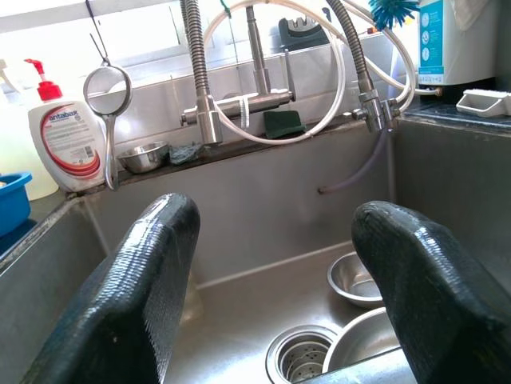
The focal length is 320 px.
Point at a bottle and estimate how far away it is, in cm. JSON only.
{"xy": [68, 135], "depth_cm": 46.5}
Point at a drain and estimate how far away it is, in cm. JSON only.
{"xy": [297, 352], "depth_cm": 42.8}
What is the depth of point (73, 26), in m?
0.496
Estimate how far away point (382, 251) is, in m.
0.085
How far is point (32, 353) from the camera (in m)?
0.298
